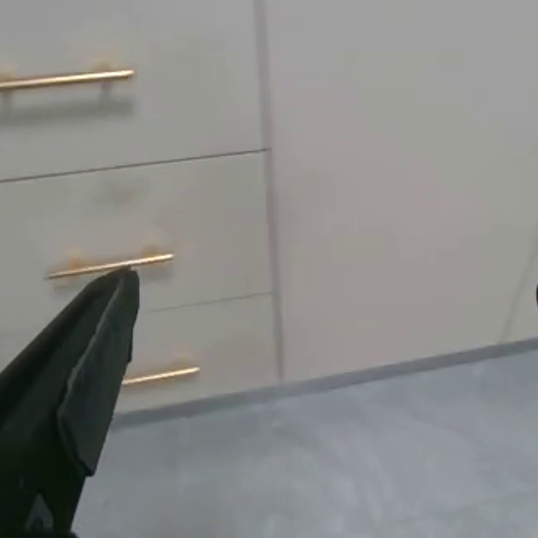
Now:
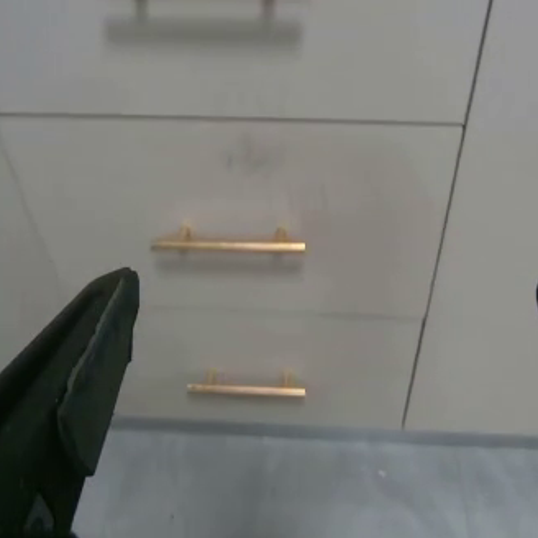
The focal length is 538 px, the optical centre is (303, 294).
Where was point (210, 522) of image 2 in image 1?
[141, 497]
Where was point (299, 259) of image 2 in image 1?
[169, 266]
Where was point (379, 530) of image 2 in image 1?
[281, 466]
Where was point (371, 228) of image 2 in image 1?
[218, 232]
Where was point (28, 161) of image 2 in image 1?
out of view
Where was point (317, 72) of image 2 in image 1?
[151, 129]
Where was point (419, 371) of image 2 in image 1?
[283, 333]
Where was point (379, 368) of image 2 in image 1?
[252, 337]
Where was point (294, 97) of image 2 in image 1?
[138, 148]
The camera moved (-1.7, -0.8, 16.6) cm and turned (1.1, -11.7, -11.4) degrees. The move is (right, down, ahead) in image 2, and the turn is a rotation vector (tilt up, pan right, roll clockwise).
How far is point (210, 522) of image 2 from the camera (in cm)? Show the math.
In image 1: (141, 497)
Lens distortion: small
Without the rotation = (141, 497) rotated by (-1.1, 11.7, 11.4) degrees = (218, 475)
Disparity in y = 475 − 522 = -47 px
Pixels from centre = 475 − 294 = 181 px
Depth = (focal length × move down − pixels from centre × move ahead) / disparity = (538 × (-0.8) − 181 × 16.6) / (-47) = (-430.4 − 3004.6) / (-47) = -3435 / (-47) = 73.1 cm
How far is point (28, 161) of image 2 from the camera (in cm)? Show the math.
In image 1: out of view, so can't triangulate
Depth by eye ≈ 46.5 cm
